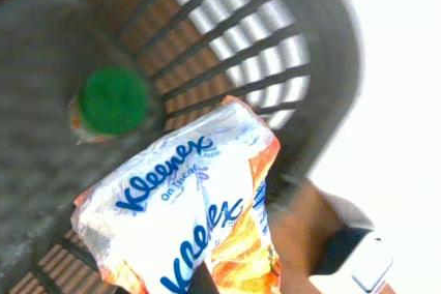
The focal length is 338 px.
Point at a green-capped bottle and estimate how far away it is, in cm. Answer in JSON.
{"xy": [114, 99], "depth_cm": 31.2}
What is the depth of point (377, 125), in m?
0.464
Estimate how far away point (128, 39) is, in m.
0.415
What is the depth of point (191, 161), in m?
0.091
